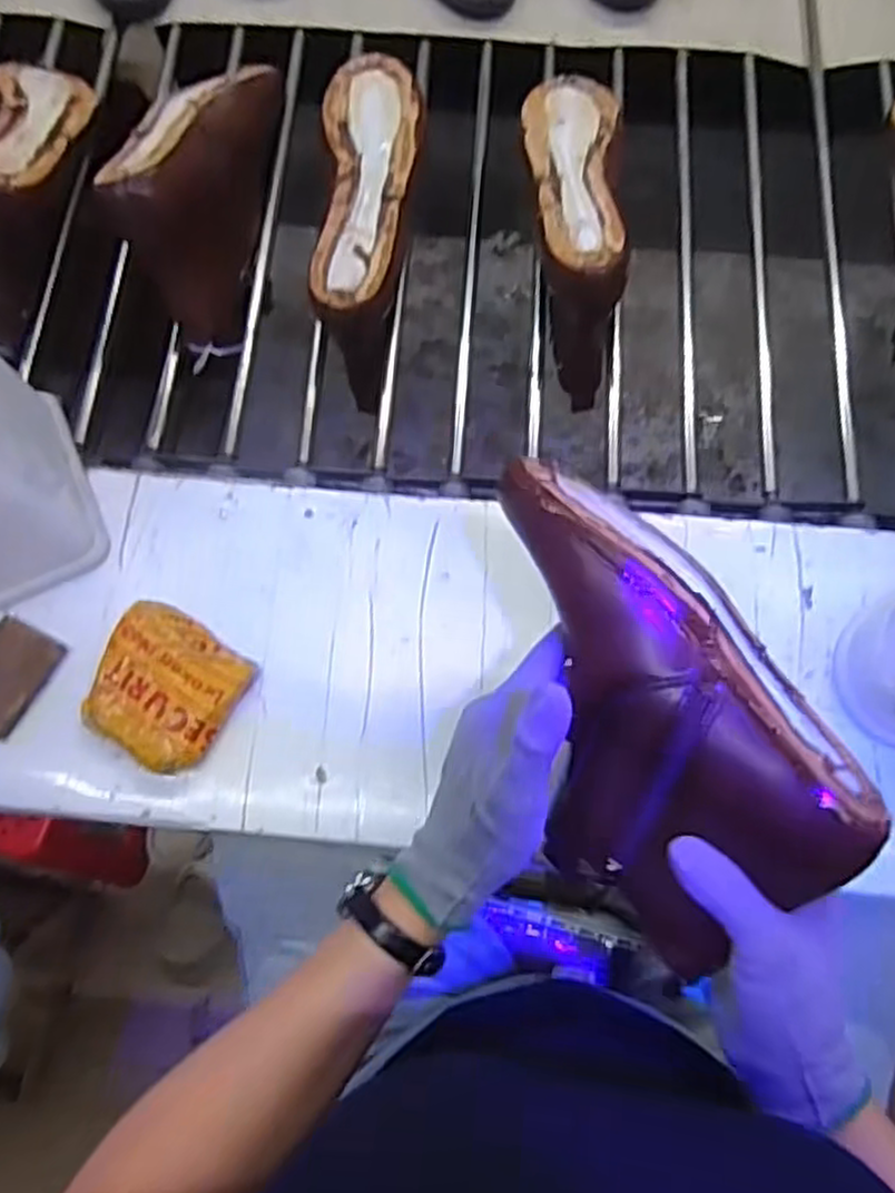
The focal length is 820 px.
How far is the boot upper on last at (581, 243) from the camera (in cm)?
66.5
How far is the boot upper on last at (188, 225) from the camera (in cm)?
63.5
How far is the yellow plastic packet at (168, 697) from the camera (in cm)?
51.9
